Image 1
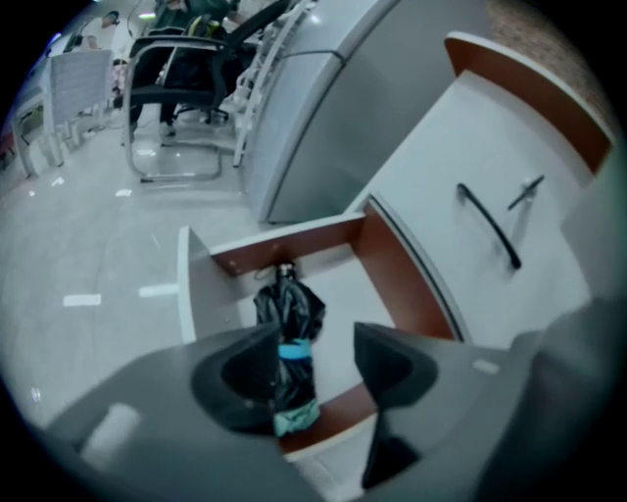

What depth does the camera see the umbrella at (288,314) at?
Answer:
0.205 metres
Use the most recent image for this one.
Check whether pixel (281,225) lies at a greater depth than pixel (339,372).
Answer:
yes
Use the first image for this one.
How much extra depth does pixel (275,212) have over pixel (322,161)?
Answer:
0.128 metres
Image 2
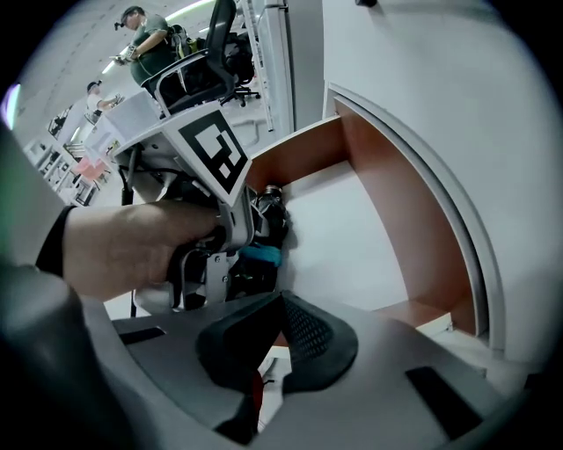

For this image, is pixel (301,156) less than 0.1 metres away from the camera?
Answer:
no
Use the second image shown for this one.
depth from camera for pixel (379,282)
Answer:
0.153 metres
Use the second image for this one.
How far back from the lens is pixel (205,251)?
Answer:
0.113 metres
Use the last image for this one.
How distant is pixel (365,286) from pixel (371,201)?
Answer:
0.135 metres
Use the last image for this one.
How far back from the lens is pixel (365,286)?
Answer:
0.161 metres
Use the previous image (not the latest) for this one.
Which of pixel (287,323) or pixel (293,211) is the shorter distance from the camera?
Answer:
pixel (287,323)
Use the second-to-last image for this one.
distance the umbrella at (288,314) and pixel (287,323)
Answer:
0.013 metres
